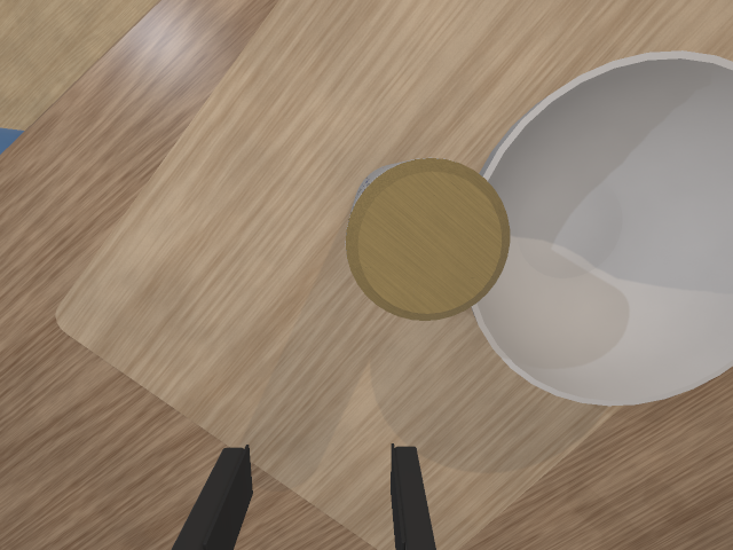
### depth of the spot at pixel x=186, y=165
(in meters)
It's roughly 0.250 meters from the lens.

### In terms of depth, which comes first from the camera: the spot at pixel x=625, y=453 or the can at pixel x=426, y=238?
Pretty sure it's the can at pixel x=426, y=238.

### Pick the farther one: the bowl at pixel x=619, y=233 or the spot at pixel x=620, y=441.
The spot at pixel x=620, y=441 is deeper.

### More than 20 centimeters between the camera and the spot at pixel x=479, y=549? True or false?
True

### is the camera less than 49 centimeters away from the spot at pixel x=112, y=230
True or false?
True

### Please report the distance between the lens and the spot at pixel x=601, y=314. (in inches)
I'd estimate 10.2 inches.

